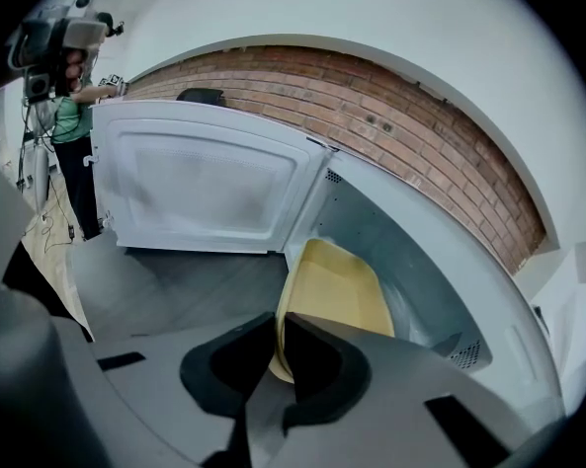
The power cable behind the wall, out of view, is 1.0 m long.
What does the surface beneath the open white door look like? It is a flat, grey surface.
Where along the depth axis is the yellow container at (x=337, y=290), counting from the camera? (Unit: m) around 0.198 m
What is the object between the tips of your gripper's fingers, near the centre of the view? It is a shallow yellow container.
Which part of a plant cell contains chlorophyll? Chlorophyll is found in the chloroplasts.
Depth estimate for point (x=227, y=256), please. (Unit: m) around 0.293 m
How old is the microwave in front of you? I can't tell the microwave's age from a photo.
how far away is the open door at (x=201, y=182) from the camera in this shot
(Unit: m) around 0.205 m
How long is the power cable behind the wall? 1.0 m
